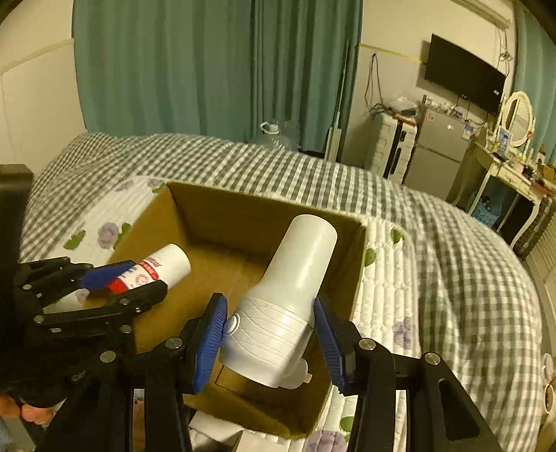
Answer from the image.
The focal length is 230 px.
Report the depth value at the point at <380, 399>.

0.04 metres

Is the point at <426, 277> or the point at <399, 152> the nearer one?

the point at <426, 277>

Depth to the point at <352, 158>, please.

1.95 metres

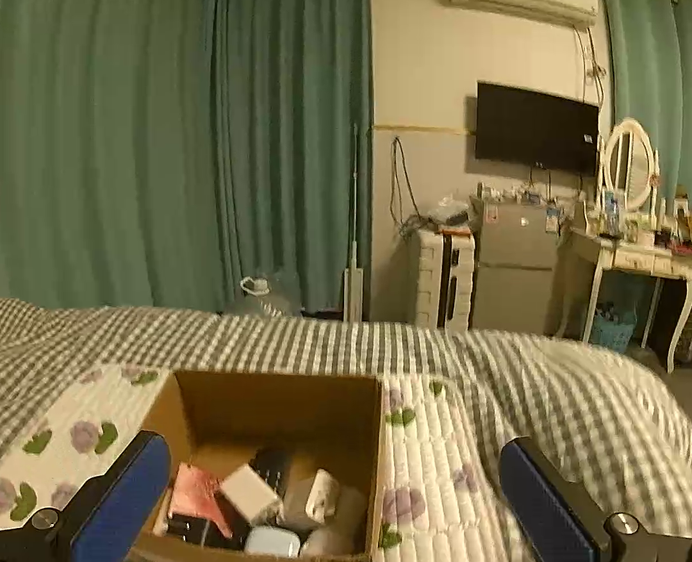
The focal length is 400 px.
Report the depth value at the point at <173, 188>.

1.73 metres

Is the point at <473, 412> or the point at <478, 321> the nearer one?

the point at <473, 412>

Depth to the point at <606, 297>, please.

1.90 metres

